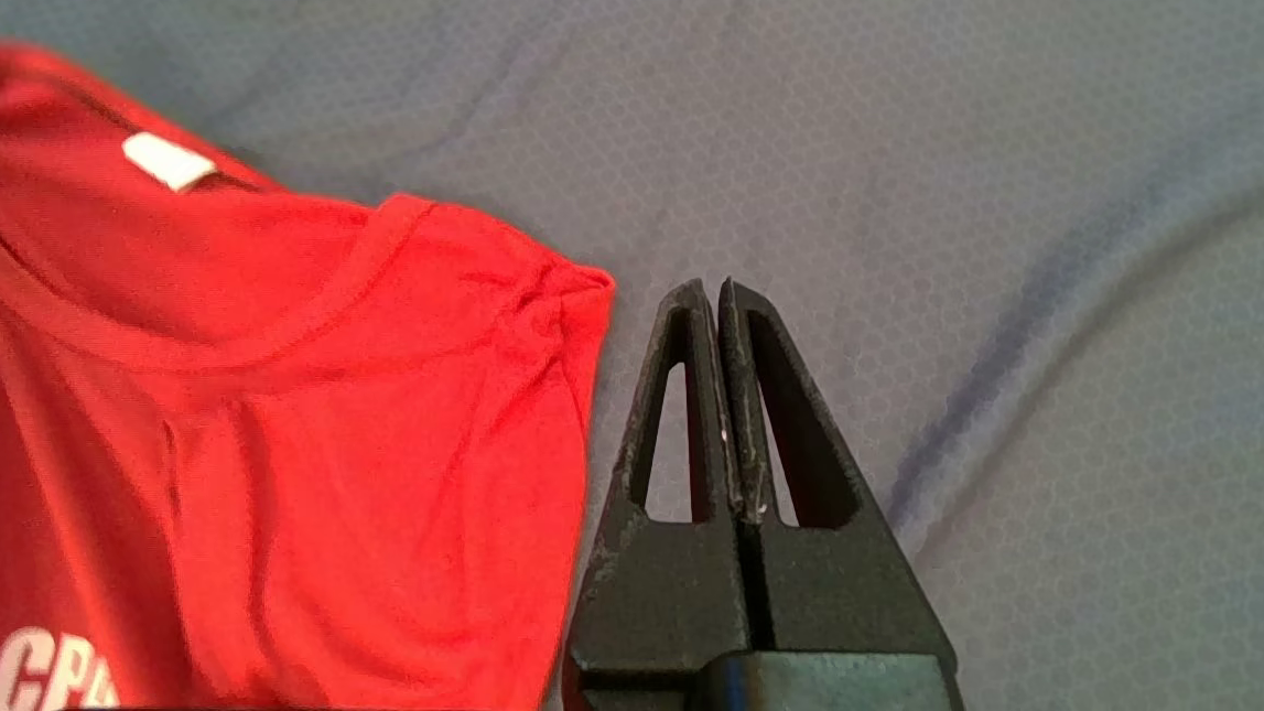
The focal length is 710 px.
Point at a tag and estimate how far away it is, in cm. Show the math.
Pixel: (168, 161)
Opposite edges: (124, 141), (199, 179)
Size in the image = sqrt((199 - 124)^2 + (179 - 141)^2) = 84 px
Actual size: about 2.9 cm
Depth = focal length * actual size / size in the image = 710 * 2.9 / 84 = 24.5 cm
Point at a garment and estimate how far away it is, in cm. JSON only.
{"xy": [270, 370], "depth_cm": 24.2}
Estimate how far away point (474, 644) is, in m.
0.214
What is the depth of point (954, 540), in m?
0.226
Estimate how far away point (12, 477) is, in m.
0.206
